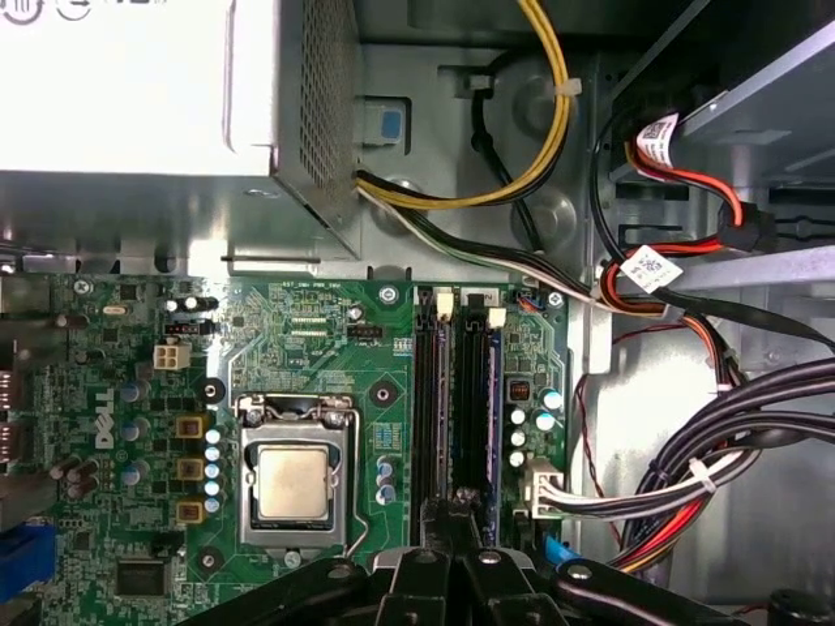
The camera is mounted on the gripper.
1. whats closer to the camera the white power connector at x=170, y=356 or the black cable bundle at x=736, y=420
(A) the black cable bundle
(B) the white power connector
(A)
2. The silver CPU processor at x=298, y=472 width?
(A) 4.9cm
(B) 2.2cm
(A)
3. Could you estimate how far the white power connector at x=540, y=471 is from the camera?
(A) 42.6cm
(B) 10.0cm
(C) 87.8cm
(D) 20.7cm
(D)
